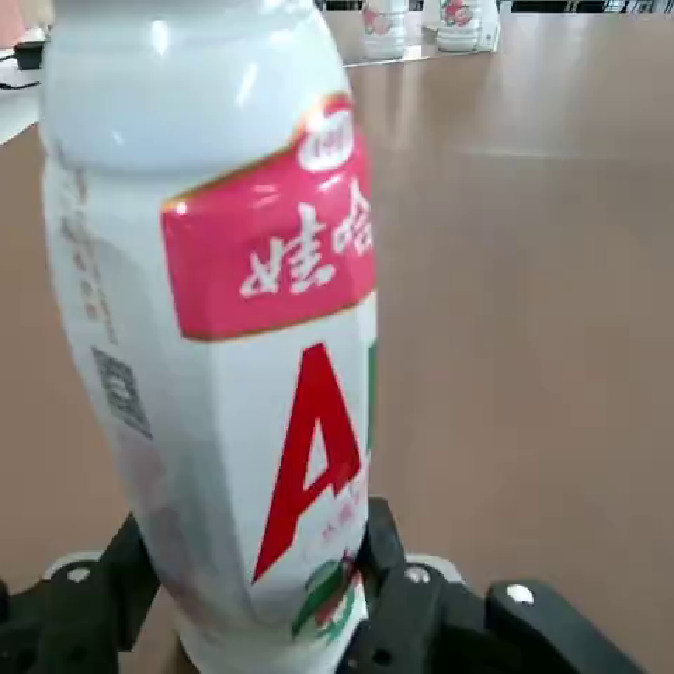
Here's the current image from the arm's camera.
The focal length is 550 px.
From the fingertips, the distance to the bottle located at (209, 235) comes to 0.111 meters.
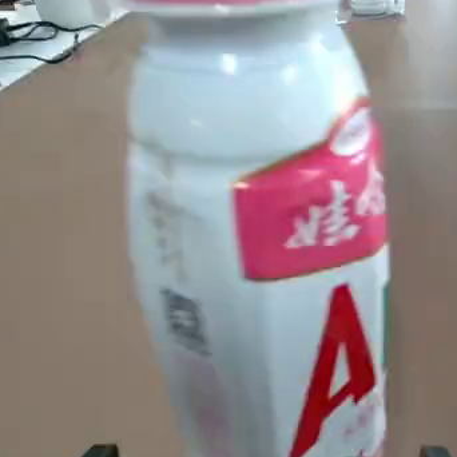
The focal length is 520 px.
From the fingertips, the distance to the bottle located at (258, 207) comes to 0.094 meters.
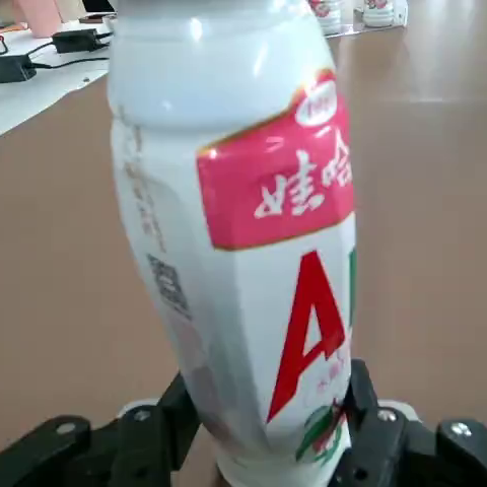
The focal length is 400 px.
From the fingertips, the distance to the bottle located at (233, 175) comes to 0.111 meters.
